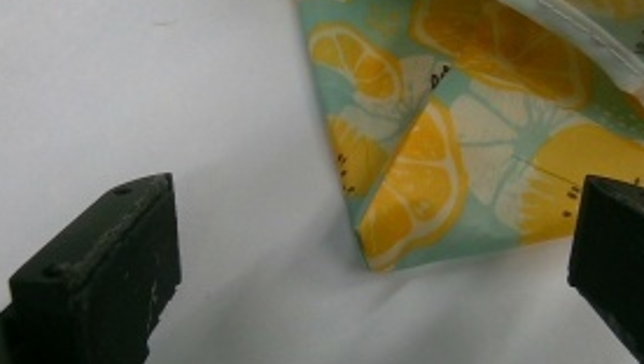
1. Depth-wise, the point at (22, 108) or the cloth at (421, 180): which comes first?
cloth at (421, 180)
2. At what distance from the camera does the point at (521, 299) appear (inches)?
5
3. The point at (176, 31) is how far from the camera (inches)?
6
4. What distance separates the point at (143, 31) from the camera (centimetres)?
15
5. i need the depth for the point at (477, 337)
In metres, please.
0.12
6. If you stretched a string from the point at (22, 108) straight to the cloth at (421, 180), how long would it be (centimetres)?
11
